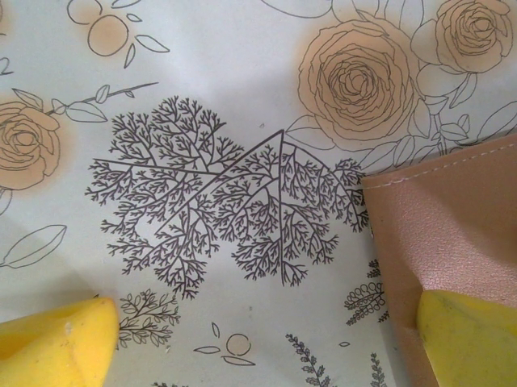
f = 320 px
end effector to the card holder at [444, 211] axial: 1.1 cm
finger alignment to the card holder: 5.2 cm right, then 2.7 cm up
